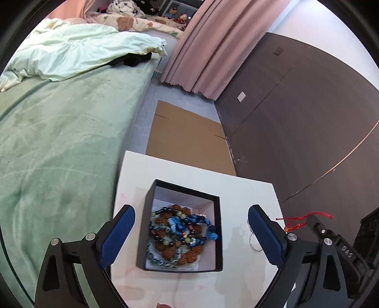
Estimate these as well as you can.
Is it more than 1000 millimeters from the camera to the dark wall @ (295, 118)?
no
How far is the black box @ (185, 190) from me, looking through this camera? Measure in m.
About 0.204 meters.
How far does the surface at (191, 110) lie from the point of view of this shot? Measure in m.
Depth: 1.344 meters.
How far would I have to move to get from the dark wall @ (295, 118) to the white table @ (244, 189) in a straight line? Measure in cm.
approx 69.5 centimeters
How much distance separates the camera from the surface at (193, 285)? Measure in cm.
16.9 centimeters from the camera.
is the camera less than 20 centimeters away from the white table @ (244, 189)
no
